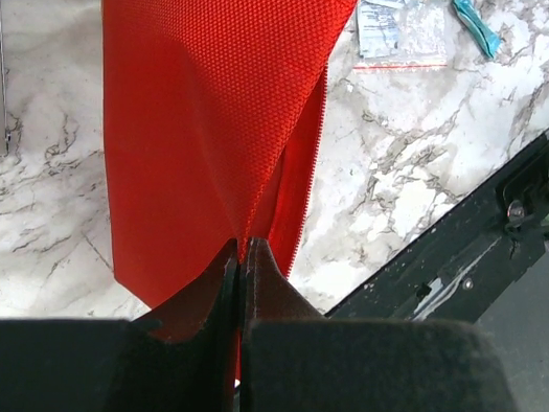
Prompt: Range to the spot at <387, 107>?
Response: The spot at <387, 107> has a depth from the camera of 34.6 cm.

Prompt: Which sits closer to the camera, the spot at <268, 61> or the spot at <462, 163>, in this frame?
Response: For the spot at <268, 61> versus the spot at <462, 163>, closer to the camera is the spot at <268, 61>.

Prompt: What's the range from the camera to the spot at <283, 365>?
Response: The camera is separated from the spot at <283, 365> by 3.1 cm.

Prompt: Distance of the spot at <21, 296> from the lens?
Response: The camera sees the spot at <21, 296> at a depth of 22.4 cm.

